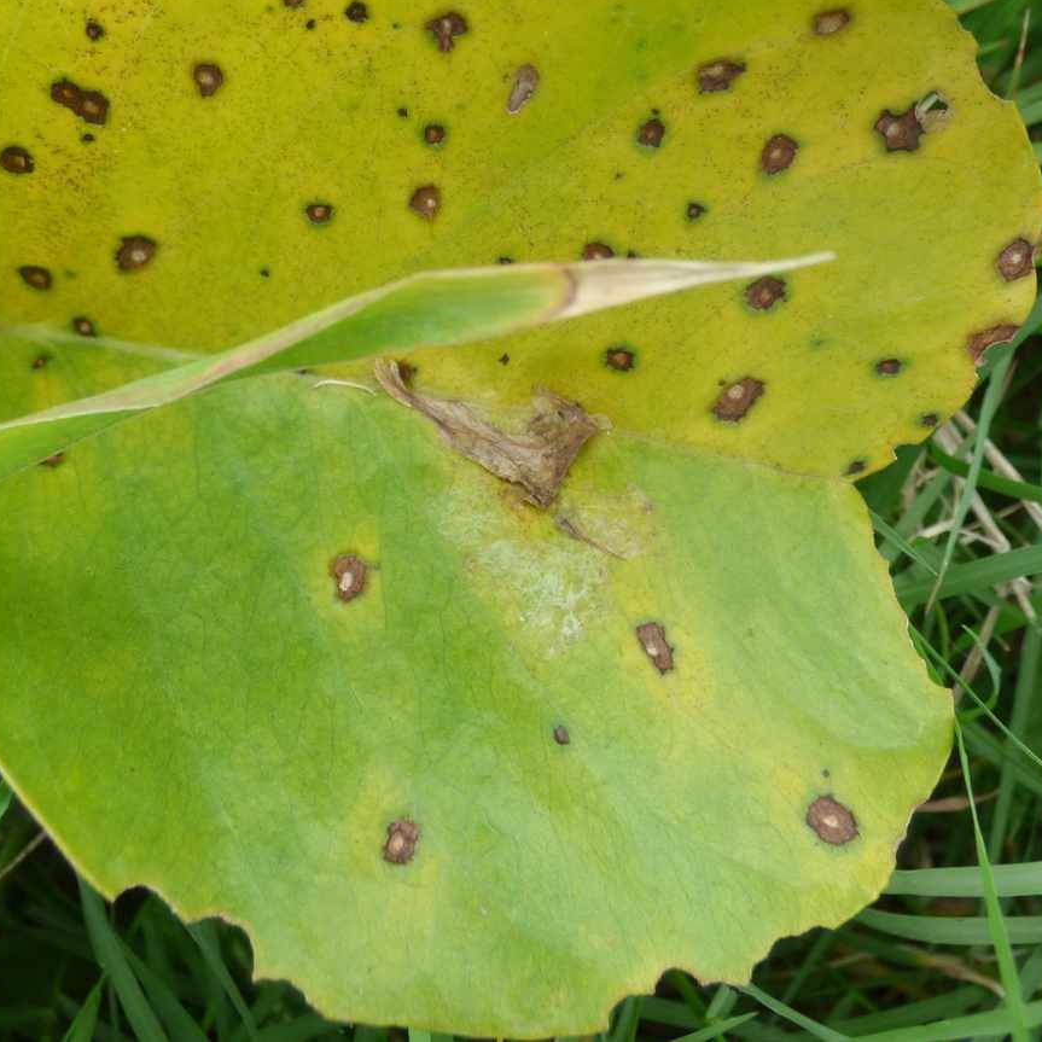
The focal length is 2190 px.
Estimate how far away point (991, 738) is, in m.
0.20
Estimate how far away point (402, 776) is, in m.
0.17
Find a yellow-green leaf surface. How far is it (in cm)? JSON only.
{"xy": [495, 139], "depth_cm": 16.6}
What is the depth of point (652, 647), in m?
0.17
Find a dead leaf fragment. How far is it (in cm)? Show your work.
Pixel: (502, 447)
Edges: (376, 379), (575, 459)
Span in pixels = sqrt((575 - 376)^2 + (459 - 379)^2) = 214 px
True span: about 1.7 cm
Distance = focal length * true span / span in pixels = 2190 * 1.7 / 214 = 17.4 cm
